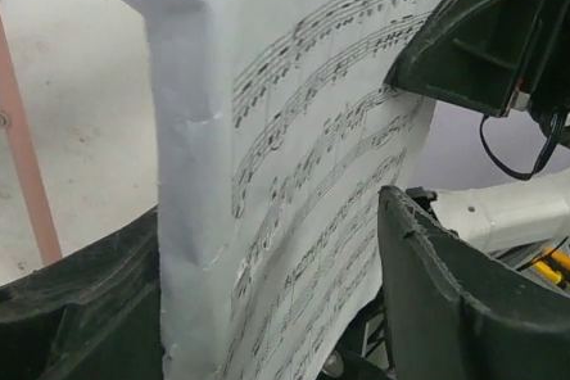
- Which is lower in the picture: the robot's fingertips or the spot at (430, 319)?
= the spot at (430, 319)
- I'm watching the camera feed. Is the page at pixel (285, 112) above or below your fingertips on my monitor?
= above
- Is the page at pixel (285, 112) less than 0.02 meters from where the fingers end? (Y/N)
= N
